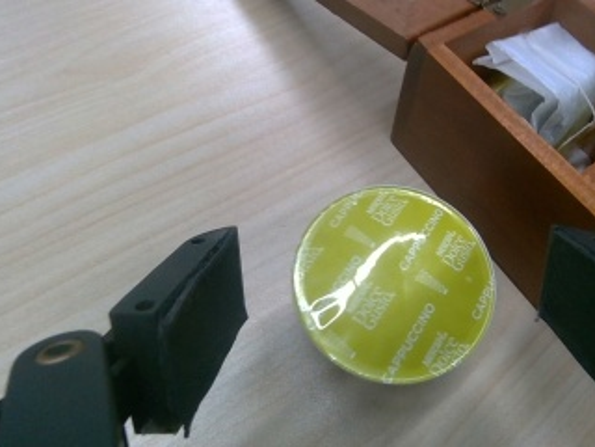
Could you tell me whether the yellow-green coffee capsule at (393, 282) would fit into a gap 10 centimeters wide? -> Yes.
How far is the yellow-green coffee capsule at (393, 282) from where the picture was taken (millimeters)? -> From the viewpoint of this photo, the yellow-green coffee capsule at (393, 282) is 103 millimeters away.
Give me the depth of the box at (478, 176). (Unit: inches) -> Looking through the camera, the box at (478, 176) is about 5.1 inches away.
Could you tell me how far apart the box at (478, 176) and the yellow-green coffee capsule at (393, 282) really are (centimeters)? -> Straight-line distance, the box at (478, 176) to the yellow-green coffee capsule at (393, 282): 5.1 centimeters.
